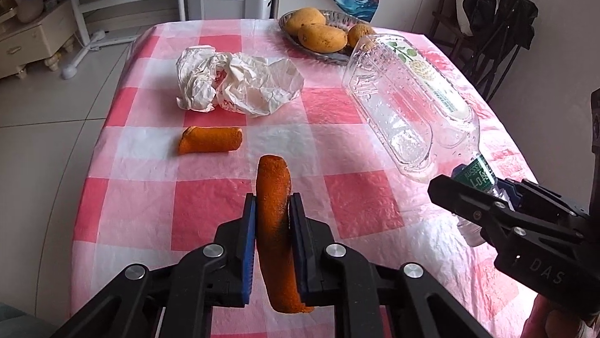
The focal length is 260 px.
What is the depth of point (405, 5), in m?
1.090
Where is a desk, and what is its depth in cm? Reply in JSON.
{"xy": [354, 216], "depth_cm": 17.3}
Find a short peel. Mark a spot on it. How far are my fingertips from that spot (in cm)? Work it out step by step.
Where the fingertips would meet: at (268, 203), depth ≈ 13.1 cm
Short peel: at (211, 139), depth ≈ 19.2 cm
Ahead = object depth - fingertip depth = 19.2 - 13.1 = 6.1 cm
Right of the fingertips ≈ -4.4 cm
Down from the fingertips ≈ -3.2 cm
Distance = √(ahead² + right² + down²) = √(6.1² + (-4.4)² + (-3.2)²) = 8.2 cm
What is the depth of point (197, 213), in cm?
16.4
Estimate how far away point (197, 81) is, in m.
0.205
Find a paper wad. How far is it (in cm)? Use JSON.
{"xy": [235, 83], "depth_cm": 22.6}
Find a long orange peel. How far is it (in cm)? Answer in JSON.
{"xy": [273, 229], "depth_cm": 10.5}
